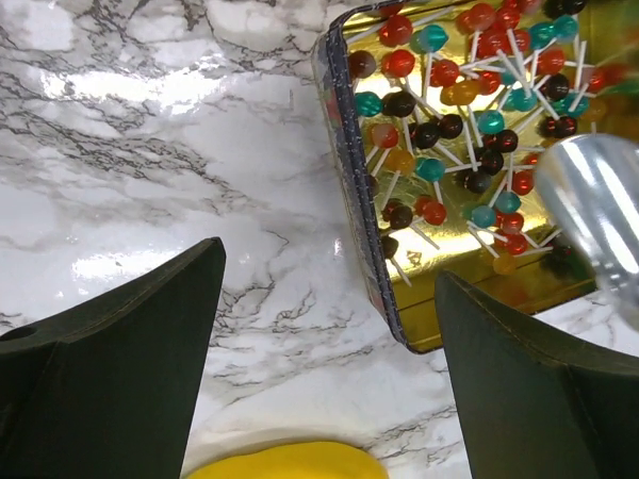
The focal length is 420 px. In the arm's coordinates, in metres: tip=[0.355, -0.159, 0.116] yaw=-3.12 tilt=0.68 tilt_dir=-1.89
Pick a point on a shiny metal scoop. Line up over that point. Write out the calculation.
Shiny metal scoop: pixel (609, 192)
Going straight down, the gripper lands at: (289, 221)
Error right in the picture ≈ 0.140 m
Error up in the picture ≈ 0.023 m
Picture right, in the arm's axes = (cos(yaw), sin(yaw)) = (cos(-3.12), sin(-3.12)) = (-1.000, -0.022)
Picture up, in the arm's axes = (-sin(yaw), cos(yaw)) = (0.022, -1.000)
Move = error right · picture right + error up · picture up = 0.140 · (-1.000, -0.022) + 0.023 · (0.022, -1.000) = (-0.139, -0.026) m
New position = tip + move = (0.355, -0.159) + (-0.139, -0.026) = (0.216, -0.185) m
Length of the move = √((-0.139)² + (-0.026)²) = 0.141 m
Lined up already (within 0.02 m)? 0.141 ≥ 0.02, so no
